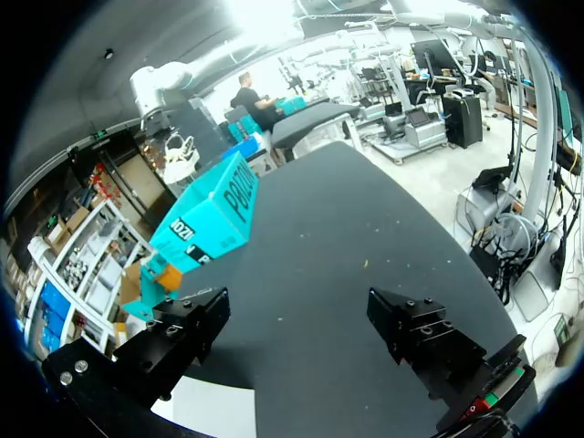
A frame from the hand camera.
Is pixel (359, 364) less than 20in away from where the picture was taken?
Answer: yes
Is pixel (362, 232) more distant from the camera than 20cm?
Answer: yes
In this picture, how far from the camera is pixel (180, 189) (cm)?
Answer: 321.2cm
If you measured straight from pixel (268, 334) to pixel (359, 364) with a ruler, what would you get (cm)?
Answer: 15.5cm
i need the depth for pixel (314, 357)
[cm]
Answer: 22.0cm
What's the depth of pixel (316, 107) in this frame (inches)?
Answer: 72.6in
